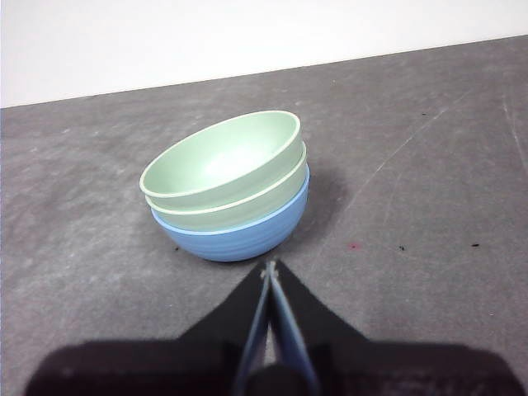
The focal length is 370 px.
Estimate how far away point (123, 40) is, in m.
0.76
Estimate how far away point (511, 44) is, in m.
0.63
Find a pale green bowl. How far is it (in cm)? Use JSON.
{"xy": [257, 205], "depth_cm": 25.8}
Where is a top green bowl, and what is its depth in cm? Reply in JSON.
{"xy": [228, 161], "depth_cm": 37.0}
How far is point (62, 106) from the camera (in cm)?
81.8
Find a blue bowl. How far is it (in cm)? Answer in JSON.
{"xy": [242, 242], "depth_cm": 27.2}
